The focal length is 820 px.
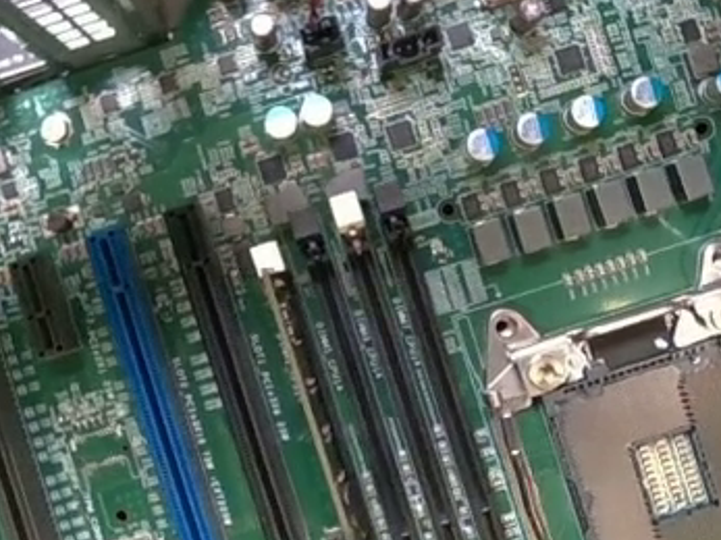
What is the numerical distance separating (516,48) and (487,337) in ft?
0.241

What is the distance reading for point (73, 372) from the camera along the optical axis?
206 millimetres

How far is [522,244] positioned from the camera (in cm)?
20.2

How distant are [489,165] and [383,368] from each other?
0.189ft

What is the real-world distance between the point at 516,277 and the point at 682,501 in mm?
70

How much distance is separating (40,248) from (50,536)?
0.074 m

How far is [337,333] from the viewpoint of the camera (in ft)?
0.669

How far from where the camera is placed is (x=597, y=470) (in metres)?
0.207

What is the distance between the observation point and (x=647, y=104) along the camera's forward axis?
0.200m

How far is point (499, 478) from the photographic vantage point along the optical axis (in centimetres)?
20.8

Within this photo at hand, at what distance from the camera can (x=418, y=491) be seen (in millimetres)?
207

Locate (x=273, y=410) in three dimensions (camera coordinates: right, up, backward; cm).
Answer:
(-2.2, -3.5, -20.7)

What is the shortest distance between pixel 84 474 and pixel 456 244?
4.39 inches

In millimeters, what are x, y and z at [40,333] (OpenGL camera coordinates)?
(-78, -15, -195)

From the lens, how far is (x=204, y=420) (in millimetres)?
207

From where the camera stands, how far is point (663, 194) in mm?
202

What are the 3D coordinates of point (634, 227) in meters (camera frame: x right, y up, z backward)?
(0.068, 0.011, -0.209)

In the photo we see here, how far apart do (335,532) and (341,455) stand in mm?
20
